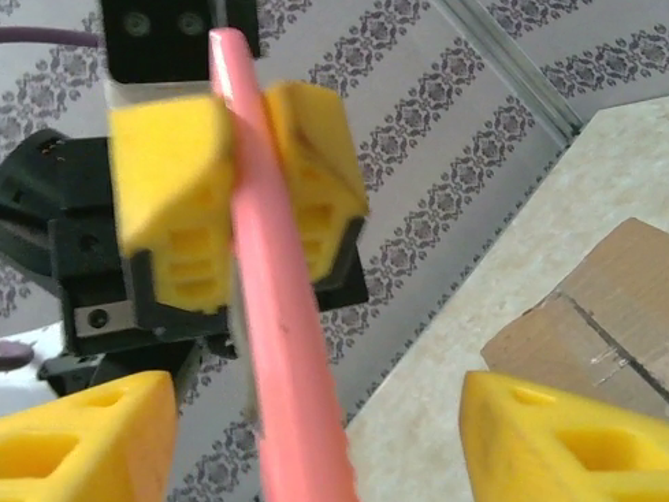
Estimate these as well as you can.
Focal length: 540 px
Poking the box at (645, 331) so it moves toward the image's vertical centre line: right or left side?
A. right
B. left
A. right
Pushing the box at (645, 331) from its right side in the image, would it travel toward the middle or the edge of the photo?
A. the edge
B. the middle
B. the middle
